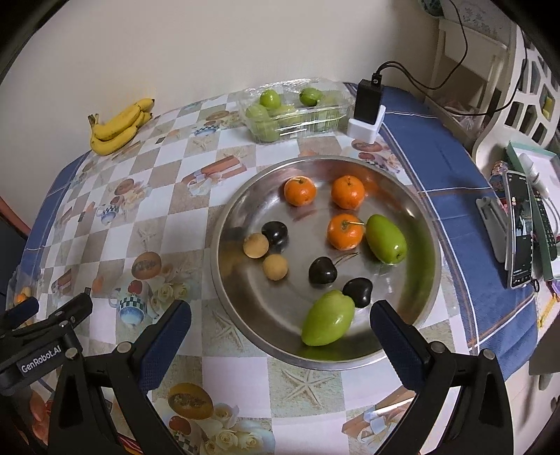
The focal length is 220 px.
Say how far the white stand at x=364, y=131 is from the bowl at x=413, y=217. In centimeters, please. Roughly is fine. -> Approximately 17 centimeters.
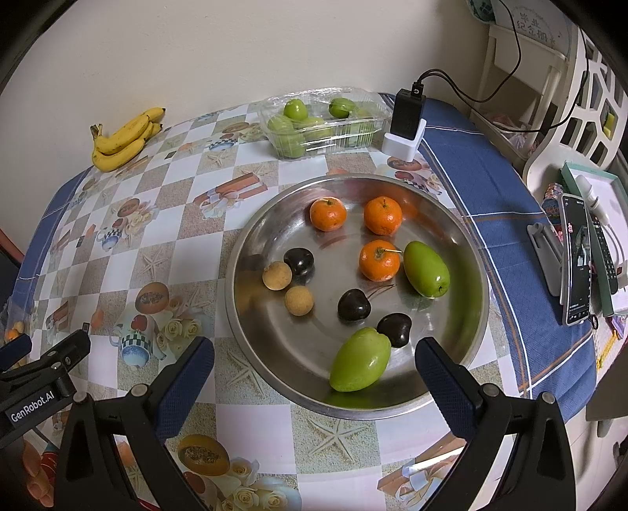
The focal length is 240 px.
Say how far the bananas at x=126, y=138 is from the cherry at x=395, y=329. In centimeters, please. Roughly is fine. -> Approximately 62 centimeters.
